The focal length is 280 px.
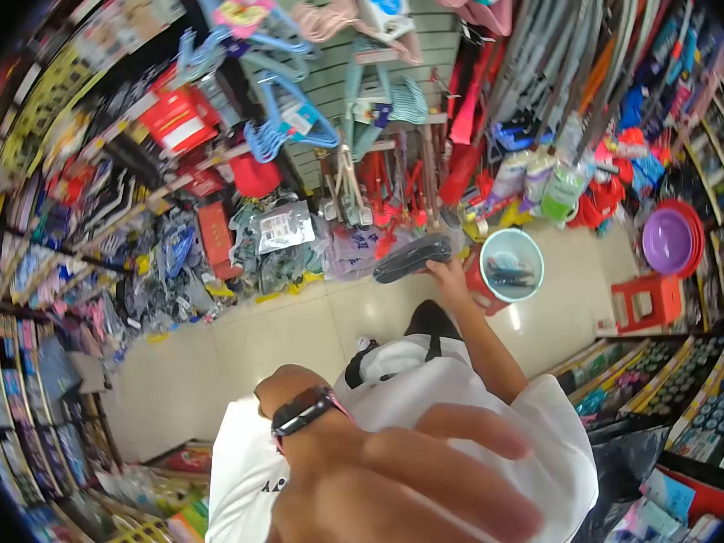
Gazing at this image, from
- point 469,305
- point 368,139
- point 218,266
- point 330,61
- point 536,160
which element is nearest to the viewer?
point 469,305

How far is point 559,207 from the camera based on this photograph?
99.7 cm

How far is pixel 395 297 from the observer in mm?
1642

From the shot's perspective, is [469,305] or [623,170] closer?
[469,305]

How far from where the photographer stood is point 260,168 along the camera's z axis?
844mm

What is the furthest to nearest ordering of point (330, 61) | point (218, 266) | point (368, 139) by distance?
1. point (218, 266)
2. point (368, 139)
3. point (330, 61)

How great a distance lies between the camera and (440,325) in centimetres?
86.7

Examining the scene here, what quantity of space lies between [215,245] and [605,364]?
2.19 meters

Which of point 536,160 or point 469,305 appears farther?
point 536,160

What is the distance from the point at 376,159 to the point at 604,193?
137.7 centimetres

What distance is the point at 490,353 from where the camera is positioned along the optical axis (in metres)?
0.42

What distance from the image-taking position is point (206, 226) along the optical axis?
3.550 feet

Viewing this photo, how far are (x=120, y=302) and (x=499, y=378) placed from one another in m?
1.92

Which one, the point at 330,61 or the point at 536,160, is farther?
the point at 536,160

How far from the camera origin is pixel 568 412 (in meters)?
0.22

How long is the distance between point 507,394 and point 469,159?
0.85 m

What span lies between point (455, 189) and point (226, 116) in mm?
815

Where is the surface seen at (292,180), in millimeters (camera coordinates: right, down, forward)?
(-294, -380, 1100)

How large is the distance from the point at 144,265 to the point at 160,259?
285mm

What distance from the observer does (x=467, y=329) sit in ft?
1.52

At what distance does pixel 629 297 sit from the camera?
1.26 m

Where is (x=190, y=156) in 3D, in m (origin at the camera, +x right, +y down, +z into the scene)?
(-0.620, -0.410, 0.796)

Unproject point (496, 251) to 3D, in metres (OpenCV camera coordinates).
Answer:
(0.626, -0.096, 1.186)
